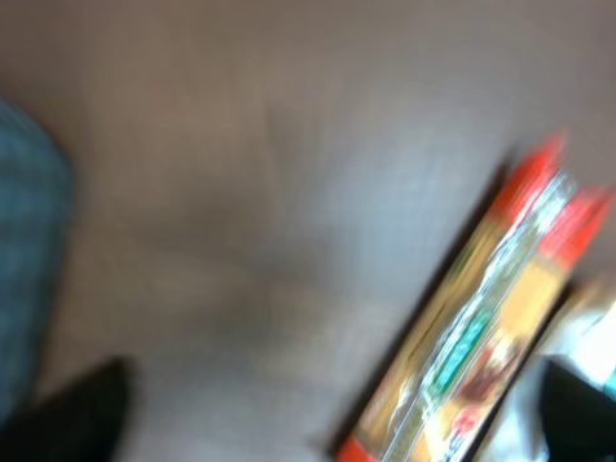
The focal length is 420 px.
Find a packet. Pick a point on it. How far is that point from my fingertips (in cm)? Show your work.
Where the fingertips would meet: at (322, 378), depth ≈ 9.5 cm
Packet: at (463, 347), depth ≈ 28.8 cm
Ahead = object depth - fingertip depth = 28.8 - 9.5 = 19.3 cm
Right of the fingertips ≈ 9.5 cm
Down from the fingertips ≈ 4.7 cm
Distance = √(ahead² + right² + down²) = √(19.3² + 9.5² + 4.7²) = 22.0 cm
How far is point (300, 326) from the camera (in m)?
0.321
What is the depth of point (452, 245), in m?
0.322
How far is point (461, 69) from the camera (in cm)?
31.6
